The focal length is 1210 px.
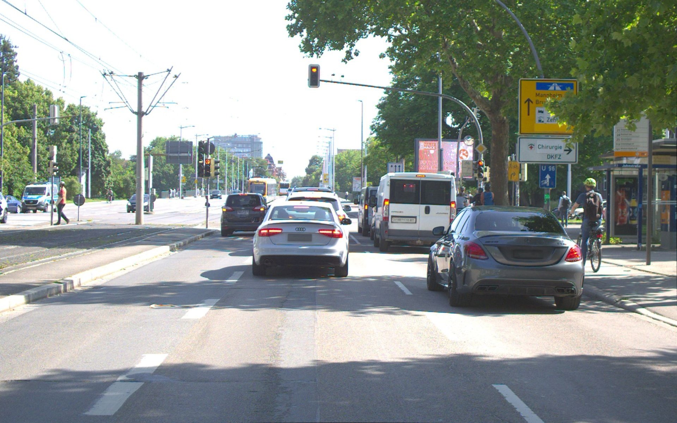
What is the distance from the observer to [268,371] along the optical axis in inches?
405

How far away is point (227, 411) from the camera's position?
27.9ft

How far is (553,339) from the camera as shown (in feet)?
44.1

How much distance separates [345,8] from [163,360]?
2867 centimetres

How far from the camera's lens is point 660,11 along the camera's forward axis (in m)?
19.5

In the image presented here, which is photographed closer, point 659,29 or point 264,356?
point 264,356

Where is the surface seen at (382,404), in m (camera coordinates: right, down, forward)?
(0.34, 1.44, 8.87)

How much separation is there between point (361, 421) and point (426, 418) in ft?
1.64

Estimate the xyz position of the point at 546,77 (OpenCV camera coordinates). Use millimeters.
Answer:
(7583, -4668, 43592)

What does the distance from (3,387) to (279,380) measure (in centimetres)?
220

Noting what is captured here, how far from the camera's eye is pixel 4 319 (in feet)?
49.2

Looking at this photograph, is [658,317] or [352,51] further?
[352,51]

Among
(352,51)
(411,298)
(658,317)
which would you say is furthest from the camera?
(352,51)

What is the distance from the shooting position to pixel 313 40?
4919 centimetres

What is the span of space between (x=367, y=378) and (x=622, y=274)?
47.1 ft

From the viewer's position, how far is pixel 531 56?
128 ft

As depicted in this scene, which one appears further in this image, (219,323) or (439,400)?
(219,323)

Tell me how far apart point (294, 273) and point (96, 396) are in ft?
47.1

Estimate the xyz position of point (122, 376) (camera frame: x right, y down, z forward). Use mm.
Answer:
(-1791, 1414, 10118)

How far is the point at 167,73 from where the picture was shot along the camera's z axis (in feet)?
188

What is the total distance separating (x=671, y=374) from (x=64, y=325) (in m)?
6.96

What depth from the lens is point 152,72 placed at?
57.8 m

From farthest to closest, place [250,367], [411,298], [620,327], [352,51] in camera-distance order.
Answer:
[352,51] → [411,298] → [620,327] → [250,367]
